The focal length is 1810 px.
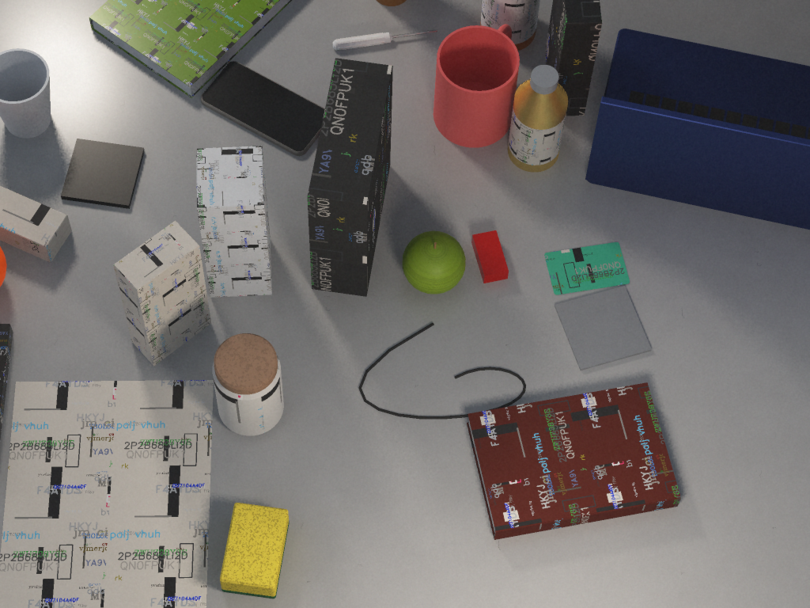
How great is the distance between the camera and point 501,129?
2.070 metres

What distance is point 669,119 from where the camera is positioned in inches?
73.49

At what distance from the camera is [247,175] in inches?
72.21

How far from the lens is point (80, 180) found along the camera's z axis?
2.041 meters

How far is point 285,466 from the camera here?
1.889 m

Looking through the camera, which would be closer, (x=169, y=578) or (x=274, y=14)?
(x=169, y=578)

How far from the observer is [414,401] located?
192.8cm

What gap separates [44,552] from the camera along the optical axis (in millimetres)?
1839

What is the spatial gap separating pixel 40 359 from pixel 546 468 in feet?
1.814

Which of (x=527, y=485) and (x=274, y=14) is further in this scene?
(x=274, y=14)

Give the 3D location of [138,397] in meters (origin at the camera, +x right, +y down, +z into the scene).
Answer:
(-0.283, 0.100, 1.923)

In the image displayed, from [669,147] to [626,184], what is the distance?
0.122 metres

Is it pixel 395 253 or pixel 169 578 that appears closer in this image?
pixel 169 578

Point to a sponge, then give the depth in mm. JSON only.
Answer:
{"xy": [255, 550], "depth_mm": 1810}

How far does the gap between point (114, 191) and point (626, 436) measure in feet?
2.078

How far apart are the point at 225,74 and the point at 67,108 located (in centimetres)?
18.6

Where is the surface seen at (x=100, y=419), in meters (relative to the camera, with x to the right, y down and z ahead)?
(-0.322, 0.122, 1.910)

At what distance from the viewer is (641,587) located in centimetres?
183.6
